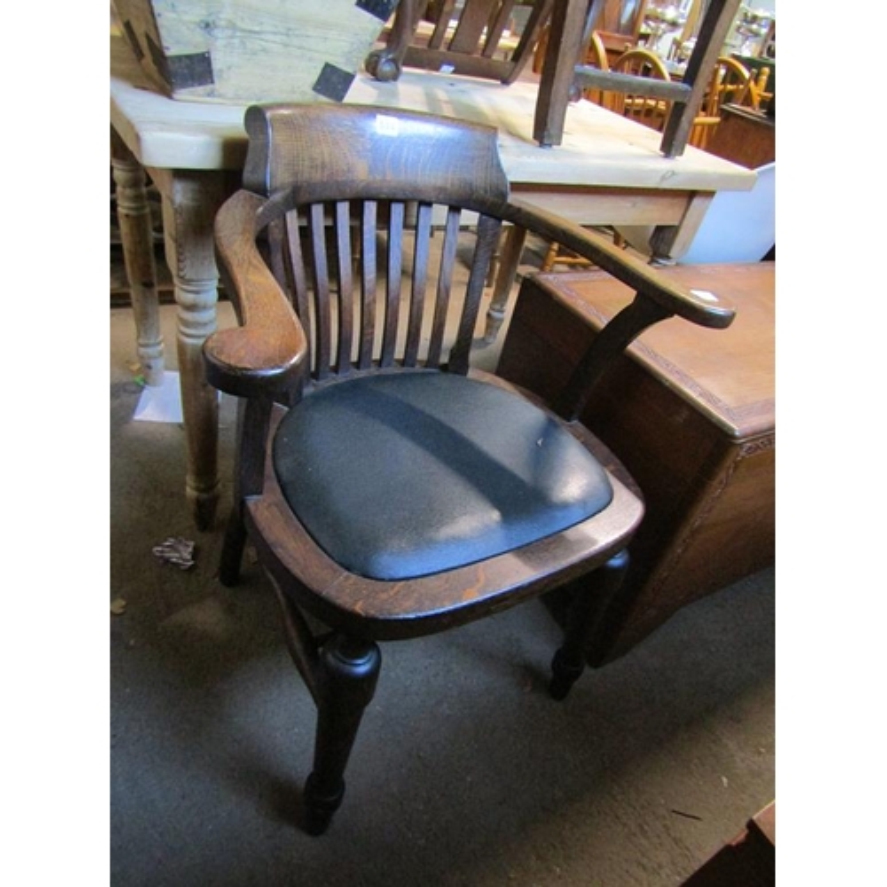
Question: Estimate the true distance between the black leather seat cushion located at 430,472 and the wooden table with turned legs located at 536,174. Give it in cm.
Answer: about 56.3 centimeters

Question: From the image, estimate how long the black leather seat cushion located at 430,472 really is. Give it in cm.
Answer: about 43.0 centimeters

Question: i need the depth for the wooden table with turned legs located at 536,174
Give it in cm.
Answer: about 127.5 centimeters

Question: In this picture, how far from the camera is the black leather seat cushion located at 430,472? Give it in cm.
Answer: about 101.7 centimeters

